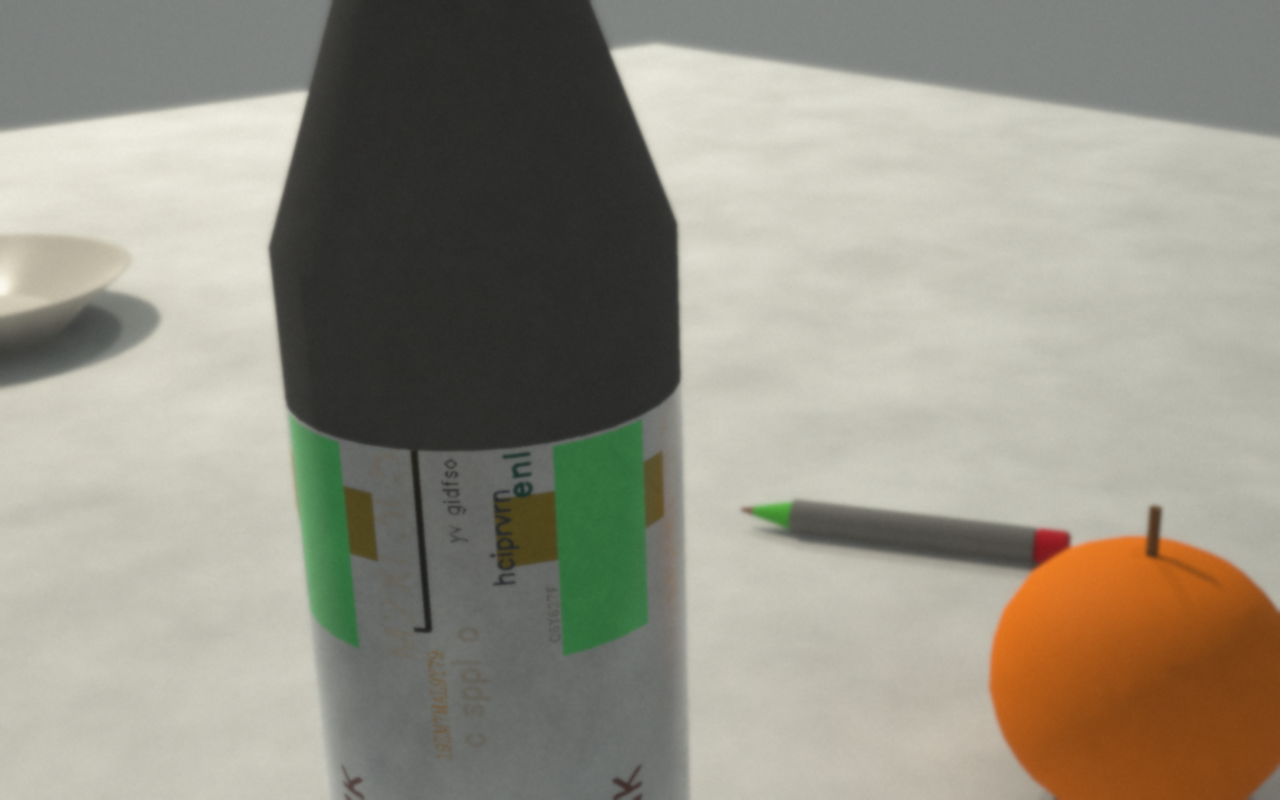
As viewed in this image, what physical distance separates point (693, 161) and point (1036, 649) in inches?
26.11

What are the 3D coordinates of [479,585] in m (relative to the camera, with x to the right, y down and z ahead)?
(-0.022, 0.026, 0.226)

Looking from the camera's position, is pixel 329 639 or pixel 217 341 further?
pixel 217 341

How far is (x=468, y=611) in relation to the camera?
8.97 inches

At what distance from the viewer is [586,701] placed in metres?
0.237

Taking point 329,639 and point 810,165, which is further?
point 810,165

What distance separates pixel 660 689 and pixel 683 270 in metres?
0.490

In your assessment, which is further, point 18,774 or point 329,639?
point 18,774

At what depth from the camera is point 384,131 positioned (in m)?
0.213

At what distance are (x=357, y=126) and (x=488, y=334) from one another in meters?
0.033

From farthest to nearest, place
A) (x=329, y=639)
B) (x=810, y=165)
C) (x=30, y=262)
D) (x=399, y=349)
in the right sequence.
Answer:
1. (x=810, y=165)
2. (x=30, y=262)
3. (x=329, y=639)
4. (x=399, y=349)

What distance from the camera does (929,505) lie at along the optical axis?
47.9 centimetres

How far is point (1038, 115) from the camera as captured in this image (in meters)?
1.052

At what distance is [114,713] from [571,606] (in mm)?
193

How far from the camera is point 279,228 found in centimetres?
22.8

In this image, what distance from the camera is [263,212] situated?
0.858m

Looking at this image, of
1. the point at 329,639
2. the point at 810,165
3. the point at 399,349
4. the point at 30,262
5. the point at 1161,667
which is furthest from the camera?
the point at 810,165

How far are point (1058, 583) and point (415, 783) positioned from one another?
141 millimetres

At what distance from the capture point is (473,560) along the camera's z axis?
225 millimetres

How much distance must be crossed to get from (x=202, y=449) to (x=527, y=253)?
1.155 ft

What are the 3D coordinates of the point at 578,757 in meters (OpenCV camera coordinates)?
(-0.009, 0.053, 0.240)

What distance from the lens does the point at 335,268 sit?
21.6cm

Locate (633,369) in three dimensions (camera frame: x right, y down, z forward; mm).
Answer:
(-1, -4, 227)
